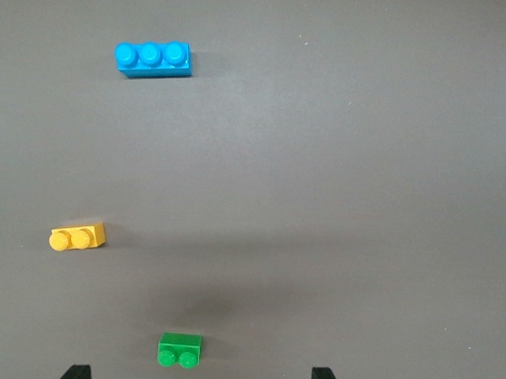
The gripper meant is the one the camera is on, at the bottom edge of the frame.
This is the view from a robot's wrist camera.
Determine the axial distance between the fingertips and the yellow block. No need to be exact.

36 centimetres from the fingertips.

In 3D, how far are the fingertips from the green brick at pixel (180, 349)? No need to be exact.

41 centimetres from the fingertips.

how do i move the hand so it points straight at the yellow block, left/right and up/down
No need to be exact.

Move 20 centimetres to the left and 3 centimetres up.

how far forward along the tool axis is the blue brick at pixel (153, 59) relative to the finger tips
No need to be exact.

33 centimetres along the approach axis.

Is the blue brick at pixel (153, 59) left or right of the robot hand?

left

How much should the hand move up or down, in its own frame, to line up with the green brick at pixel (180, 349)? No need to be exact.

For the arm to point straight at the green brick at pixel (180, 349), its up/down shift in the gripper's frame is 15 centimetres down.

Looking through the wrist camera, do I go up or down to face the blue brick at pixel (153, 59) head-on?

Up.

